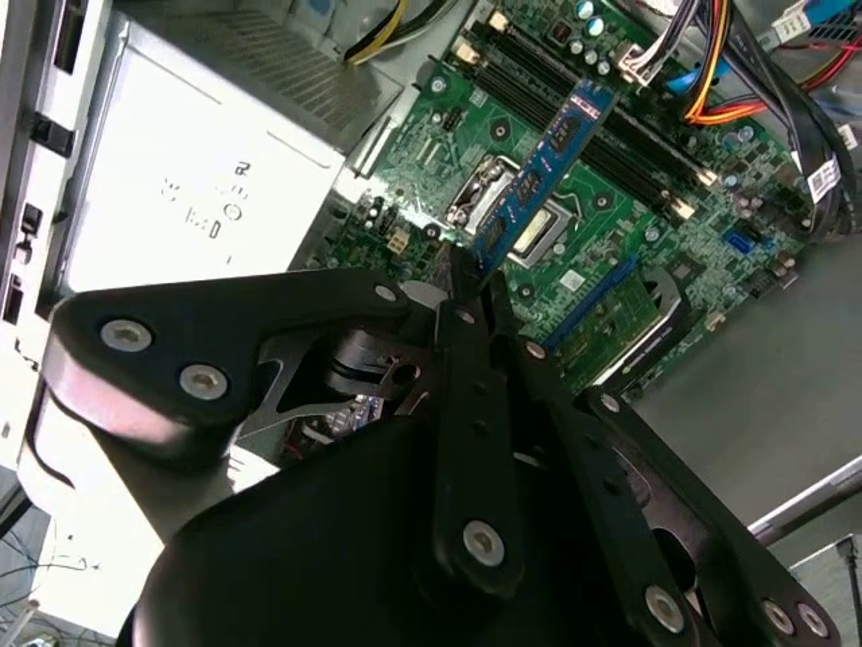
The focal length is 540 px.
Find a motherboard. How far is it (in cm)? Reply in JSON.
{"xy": [668, 225], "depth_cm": 32.6}
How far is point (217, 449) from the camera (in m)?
0.072
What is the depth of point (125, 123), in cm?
17.9
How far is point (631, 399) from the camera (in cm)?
39.2
